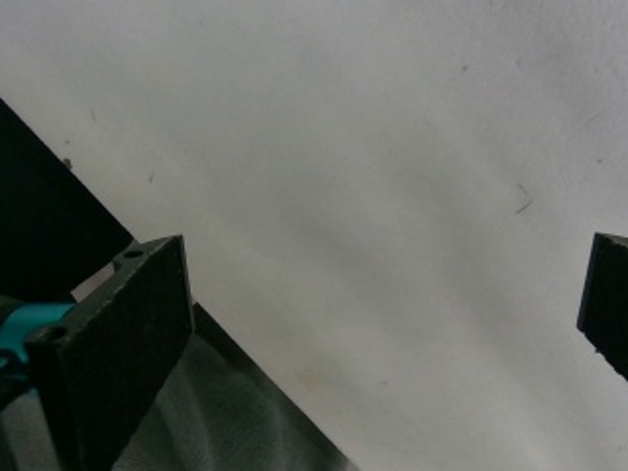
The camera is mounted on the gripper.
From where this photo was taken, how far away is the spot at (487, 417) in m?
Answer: Approximately 0.125m.
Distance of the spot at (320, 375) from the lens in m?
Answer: I'd estimate 0.129m.
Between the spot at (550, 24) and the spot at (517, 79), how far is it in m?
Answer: Roughly 0.013m in a straight line.
